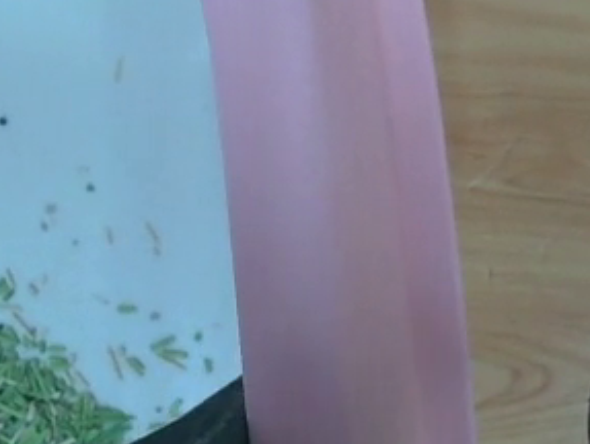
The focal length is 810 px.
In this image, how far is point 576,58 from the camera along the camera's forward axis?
0.25m

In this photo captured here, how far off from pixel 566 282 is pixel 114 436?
0.15m

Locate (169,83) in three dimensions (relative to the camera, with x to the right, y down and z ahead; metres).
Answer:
(-0.037, -0.042, 0.259)

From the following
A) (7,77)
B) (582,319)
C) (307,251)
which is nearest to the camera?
(307,251)

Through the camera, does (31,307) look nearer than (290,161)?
No

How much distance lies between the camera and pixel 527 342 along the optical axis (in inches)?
9.70

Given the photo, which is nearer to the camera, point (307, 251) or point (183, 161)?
point (307, 251)

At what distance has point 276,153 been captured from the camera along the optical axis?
11.6 cm

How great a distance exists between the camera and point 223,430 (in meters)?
0.11

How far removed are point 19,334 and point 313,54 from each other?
17.6 centimetres

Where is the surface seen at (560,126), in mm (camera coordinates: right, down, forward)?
(84, -31, 250)

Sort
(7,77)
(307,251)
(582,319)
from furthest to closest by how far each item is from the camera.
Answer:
1. (7,77)
2. (582,319)
3. (307,251)

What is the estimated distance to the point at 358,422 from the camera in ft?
0.37

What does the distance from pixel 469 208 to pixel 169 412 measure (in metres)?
0.11

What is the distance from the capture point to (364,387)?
11.5 centimetres

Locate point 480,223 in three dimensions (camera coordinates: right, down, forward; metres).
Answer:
(0.059, 0.000, 0.251)

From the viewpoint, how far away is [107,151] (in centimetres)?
26.1

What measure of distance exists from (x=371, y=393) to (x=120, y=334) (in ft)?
0.51

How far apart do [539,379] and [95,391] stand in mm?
138

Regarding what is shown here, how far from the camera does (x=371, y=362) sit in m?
0.12

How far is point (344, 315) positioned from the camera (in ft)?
0.38

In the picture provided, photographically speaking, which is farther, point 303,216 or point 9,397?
point 9,397

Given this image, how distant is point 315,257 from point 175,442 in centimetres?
3.1
